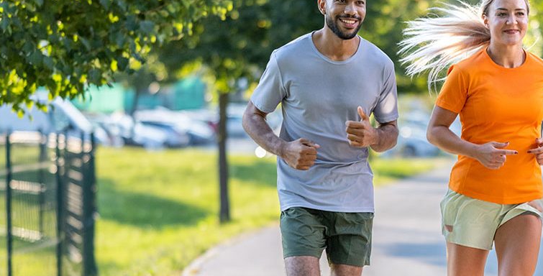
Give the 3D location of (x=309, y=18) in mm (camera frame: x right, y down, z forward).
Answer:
(552, -1732, 16655)

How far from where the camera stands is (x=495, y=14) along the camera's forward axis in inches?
210

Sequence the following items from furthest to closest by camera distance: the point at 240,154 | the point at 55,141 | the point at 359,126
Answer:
the point at 240,154
the point at 55,141
the point at 359,126

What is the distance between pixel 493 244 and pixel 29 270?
734 centimetres

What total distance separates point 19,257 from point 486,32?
6.94 meters

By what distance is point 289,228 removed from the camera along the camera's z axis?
5.17 meters

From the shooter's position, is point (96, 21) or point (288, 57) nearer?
point (288, 57)

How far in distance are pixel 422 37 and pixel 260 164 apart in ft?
98.7

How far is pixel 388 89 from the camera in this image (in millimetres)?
5303

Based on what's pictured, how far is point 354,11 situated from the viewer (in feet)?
16.7

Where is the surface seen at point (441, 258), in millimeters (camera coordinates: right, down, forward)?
(1859, 1319, 12523)

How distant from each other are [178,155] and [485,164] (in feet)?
113

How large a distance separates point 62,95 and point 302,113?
2273 mm

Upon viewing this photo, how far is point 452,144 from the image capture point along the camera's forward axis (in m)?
5.19

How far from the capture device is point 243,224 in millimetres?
17711

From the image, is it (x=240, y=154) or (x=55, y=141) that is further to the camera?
(x=240, y=154)

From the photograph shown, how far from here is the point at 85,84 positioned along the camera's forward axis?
23.3 feet

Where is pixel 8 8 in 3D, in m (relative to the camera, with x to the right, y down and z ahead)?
(-1.37, -0.67, 6.01)

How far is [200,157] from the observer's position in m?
38.7

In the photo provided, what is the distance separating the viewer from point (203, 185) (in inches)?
1189

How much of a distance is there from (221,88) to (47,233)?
6.02 metres

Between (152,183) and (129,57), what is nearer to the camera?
(129,57)

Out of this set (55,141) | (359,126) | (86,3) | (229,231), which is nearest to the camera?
(359,126)
